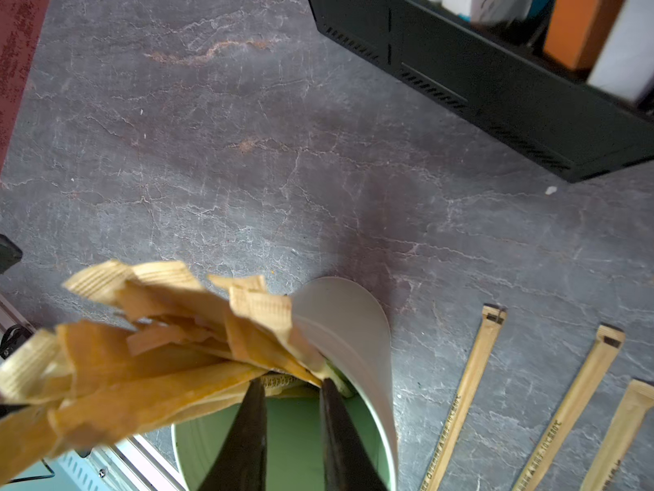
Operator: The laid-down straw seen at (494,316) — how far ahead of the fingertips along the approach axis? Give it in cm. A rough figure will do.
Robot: 11 cm.
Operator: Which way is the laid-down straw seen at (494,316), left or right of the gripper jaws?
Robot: Right.
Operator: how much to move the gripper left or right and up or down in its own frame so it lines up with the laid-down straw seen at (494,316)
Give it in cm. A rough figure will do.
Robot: Right by 16 cm, down by 6 cm.
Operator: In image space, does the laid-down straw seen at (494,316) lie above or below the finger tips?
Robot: Above.
